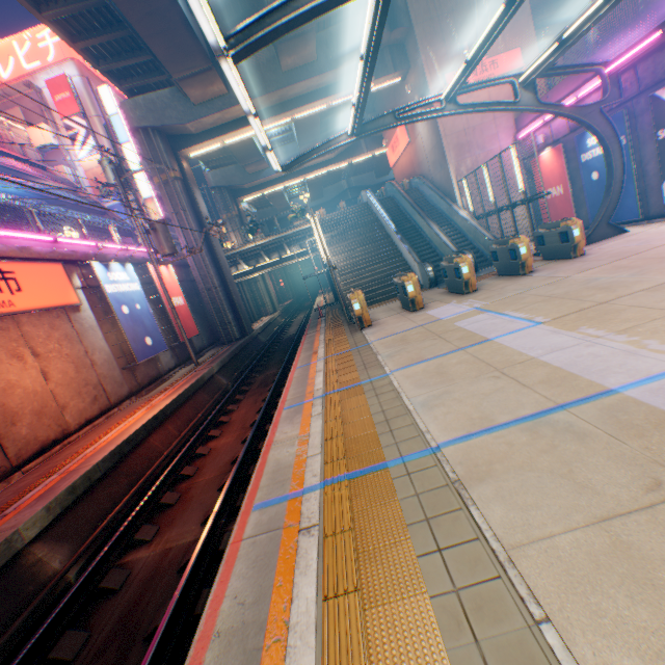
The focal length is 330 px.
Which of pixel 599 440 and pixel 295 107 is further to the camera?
pixel 295 107

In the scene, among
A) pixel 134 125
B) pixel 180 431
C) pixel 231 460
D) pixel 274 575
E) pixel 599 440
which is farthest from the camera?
pixel 134 125

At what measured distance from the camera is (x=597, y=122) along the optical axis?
12.6 meters

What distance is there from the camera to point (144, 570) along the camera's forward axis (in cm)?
548

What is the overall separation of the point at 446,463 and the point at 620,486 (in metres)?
1.47

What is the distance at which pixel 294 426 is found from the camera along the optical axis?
5.99 meters

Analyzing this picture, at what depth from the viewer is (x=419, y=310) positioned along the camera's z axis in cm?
1207

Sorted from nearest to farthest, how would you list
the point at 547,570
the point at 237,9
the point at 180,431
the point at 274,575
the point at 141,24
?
1. the point at 547,570
2. the point at 274,575
3. the point at 180,431
4. the point at 141,24
5. the point at 237,9

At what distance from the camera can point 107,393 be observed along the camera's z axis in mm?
12445

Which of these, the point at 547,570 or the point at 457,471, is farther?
the point at 457,471

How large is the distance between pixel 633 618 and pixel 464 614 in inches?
36.1

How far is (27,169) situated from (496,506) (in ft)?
145

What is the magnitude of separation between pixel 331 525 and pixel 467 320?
22.4 ft

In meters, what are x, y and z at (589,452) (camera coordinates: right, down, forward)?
(2.42, 1.13, 3.12)

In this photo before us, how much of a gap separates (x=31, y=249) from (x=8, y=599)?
33.6ft

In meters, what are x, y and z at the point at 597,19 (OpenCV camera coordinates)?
(7.15, -8.44, 8.96)

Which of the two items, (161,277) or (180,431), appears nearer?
(180,431)

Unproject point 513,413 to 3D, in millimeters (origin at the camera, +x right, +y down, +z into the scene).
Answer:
(2247, 998, 4121)

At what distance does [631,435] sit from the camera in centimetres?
315

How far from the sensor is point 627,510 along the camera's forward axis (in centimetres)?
248

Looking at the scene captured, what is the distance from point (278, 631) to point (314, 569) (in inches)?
19.8

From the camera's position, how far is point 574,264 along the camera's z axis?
35.9 feet

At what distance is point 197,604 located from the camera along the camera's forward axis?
430 cm
